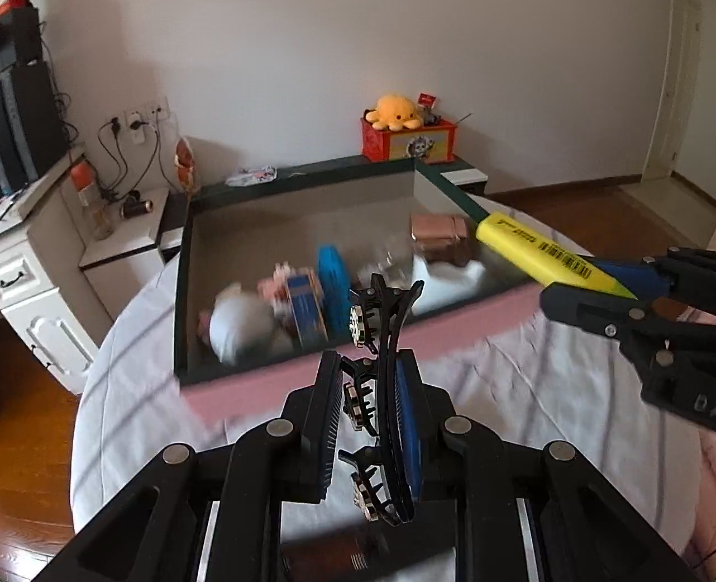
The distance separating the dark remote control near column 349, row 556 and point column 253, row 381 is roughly 4.7 inches.
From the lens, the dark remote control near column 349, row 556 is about 5.7 inches away.
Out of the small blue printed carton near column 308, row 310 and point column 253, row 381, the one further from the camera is the small blue printed carton near column 308, row 310.
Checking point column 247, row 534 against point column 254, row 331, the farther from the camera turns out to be point column 254, row 331.
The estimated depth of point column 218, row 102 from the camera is 39.7 inches.
